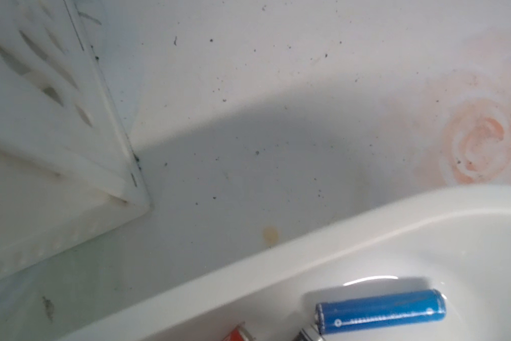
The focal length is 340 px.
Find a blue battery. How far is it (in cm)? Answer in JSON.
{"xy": [378, 312], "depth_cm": 11.3}
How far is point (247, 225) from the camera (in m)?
0.121
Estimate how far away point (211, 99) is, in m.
0.124
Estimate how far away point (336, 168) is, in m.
0.123
